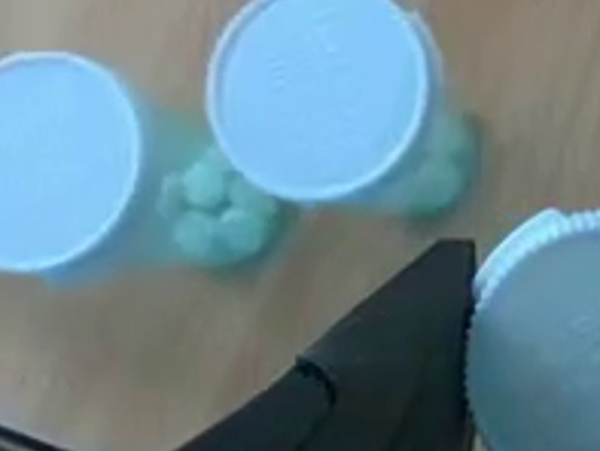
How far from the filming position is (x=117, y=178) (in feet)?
0.402

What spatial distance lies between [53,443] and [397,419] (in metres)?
0.133

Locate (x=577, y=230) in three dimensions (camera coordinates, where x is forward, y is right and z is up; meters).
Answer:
(0.088, 0.025, -0.001)

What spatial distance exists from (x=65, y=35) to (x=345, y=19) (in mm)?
95

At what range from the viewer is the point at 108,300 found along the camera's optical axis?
0.188 m

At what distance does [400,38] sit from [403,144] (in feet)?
0.041

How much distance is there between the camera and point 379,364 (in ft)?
0.250

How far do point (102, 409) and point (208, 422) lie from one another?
0.76 inches

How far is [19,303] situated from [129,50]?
49 mm

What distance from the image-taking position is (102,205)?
0.123 m

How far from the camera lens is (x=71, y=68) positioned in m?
0.125

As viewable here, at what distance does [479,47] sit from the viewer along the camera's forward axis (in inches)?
6.74

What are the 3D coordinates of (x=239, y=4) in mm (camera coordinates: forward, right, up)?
(185, -11, 41)

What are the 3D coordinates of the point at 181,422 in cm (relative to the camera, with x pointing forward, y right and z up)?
(18.3, -1.9, -3.3)

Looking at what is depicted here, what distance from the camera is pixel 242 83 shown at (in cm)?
11.8

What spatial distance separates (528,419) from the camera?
0.088 metres

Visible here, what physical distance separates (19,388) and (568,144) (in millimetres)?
106

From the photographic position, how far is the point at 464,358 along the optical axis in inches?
3.36
